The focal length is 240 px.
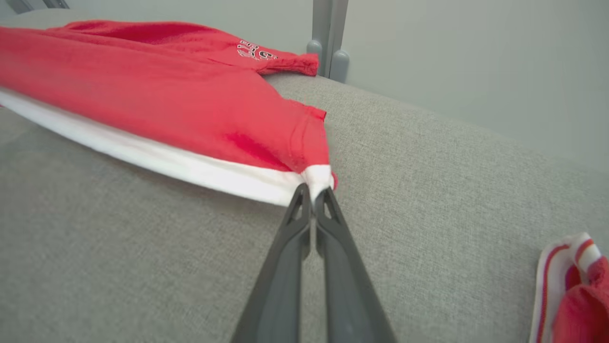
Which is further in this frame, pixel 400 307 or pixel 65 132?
pixel 65 132

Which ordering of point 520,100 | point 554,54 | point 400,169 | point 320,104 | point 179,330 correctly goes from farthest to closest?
point 520,100
point 554,54
point 320,104
point 400,169
point 179,330

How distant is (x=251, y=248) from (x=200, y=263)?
1.41 inches

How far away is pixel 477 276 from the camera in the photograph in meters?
0.163

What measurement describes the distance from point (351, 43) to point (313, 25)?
9.7 cm

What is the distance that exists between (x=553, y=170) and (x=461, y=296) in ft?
0.604

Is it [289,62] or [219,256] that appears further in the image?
[289,62]

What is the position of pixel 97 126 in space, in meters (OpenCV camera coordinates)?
(-0.176, -0.037, 0.193)

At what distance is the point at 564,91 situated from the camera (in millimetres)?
399

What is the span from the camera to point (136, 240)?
0.166 meters

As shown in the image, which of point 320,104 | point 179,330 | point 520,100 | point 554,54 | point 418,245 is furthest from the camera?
point 520,100

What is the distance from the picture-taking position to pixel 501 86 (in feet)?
1.452

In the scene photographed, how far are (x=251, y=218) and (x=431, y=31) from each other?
47.0cm

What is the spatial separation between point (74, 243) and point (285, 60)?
26.3 centimetres

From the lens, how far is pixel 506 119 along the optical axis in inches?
19.12

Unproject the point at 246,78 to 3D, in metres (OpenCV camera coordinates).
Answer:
(-0.056, -0.088, 0.225)

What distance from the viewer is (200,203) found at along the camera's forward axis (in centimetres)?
18.3

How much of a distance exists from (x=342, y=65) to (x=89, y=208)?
0.531 metres

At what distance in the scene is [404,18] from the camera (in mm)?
428

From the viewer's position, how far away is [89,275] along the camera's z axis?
154mm

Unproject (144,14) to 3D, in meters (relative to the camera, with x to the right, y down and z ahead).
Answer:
(-0.500, -0.486, 0.706)

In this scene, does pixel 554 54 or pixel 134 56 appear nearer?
pixel 134 56

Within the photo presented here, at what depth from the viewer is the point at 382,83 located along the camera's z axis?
548 millimetres
